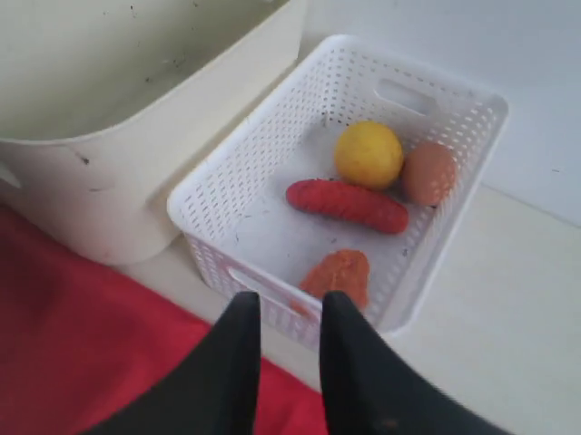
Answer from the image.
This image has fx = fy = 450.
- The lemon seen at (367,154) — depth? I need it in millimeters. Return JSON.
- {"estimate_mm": 337}
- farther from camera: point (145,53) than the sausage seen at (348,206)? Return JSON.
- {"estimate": true}
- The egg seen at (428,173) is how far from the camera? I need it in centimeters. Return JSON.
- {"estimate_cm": 34.0}
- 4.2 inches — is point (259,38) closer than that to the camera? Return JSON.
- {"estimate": false}
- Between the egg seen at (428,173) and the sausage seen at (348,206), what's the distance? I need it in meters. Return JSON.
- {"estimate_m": 0.067}
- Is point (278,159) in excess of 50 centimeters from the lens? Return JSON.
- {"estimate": false}
